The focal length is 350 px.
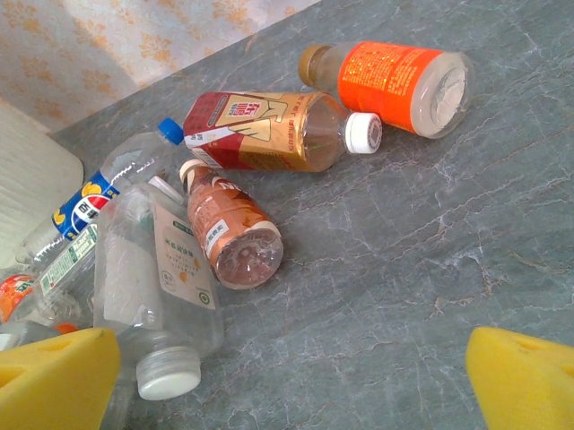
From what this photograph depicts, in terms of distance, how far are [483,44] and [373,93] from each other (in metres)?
0.12

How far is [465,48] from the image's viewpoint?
11.77 inches

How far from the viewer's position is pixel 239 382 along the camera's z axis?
25.5 cm

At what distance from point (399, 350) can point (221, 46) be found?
486 millimetres

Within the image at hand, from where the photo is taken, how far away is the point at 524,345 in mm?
79

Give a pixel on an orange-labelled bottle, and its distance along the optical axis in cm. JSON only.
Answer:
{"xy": [394, 75], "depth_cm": 24.0}

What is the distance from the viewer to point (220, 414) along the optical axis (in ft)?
0.82

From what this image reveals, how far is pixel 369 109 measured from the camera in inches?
10.51

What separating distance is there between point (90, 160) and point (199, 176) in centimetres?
32.2

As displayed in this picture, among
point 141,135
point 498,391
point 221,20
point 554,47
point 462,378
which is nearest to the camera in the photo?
point 498,391

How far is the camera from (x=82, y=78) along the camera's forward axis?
1.933ft

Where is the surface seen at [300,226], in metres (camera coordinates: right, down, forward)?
(0.008, 0.012, 0.295)

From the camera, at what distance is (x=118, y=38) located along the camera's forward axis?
524 mm

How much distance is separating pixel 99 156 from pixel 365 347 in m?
0.50

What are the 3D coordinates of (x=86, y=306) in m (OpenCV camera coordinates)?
(-0.202, 0.094, 0.344)

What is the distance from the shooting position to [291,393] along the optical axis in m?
0.23

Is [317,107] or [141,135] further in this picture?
[141,135]

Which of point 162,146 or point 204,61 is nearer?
point 162,146
